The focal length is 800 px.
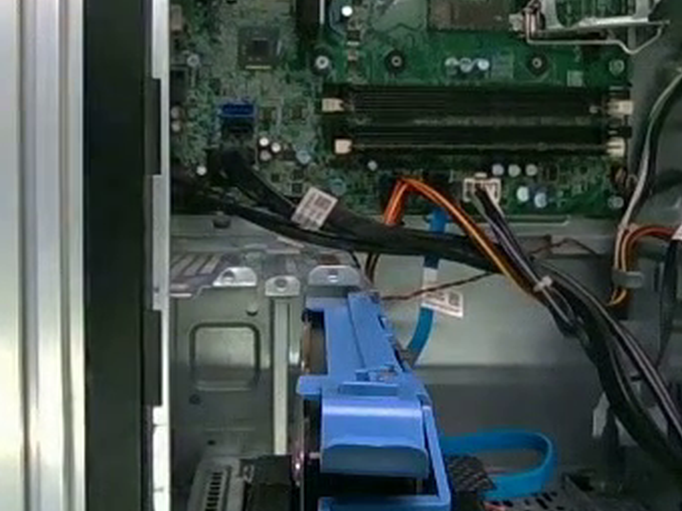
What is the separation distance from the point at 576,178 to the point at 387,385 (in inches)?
12.12

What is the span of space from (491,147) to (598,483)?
0.647ft

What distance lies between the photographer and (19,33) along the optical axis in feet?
1.365

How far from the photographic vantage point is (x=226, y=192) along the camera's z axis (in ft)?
1.267

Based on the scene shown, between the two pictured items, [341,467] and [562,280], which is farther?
[562,280]

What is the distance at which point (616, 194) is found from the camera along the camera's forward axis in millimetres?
432

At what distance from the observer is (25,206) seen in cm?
42.5

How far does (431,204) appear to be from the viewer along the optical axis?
0.401 meters

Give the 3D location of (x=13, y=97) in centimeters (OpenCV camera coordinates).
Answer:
(-17.7, -8.5, 41.9)

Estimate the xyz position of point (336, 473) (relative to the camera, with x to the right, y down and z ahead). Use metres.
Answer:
(-0.001, 0.036, 0.138)

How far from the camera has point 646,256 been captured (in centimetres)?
40.6

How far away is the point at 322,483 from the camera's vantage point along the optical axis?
13.9cm

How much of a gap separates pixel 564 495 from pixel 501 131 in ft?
0.651

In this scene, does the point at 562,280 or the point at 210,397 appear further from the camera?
the point at 210,397

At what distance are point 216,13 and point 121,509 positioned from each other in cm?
25.1

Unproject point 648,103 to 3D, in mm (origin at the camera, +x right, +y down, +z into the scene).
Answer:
(169, -84, 437)

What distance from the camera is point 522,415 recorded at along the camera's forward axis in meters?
0.458

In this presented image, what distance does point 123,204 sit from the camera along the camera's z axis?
255 mm

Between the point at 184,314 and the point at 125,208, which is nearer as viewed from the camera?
the point at 125,208

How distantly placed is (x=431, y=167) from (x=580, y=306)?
102 millimetres

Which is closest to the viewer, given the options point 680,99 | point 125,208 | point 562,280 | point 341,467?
point 341,467

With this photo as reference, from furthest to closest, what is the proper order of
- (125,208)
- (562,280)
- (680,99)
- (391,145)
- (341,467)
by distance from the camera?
1. (680,99)
2. (391,145)
3. (562,280)
4. (125,208)
5. (341,467)

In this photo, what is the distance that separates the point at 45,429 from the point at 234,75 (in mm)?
218
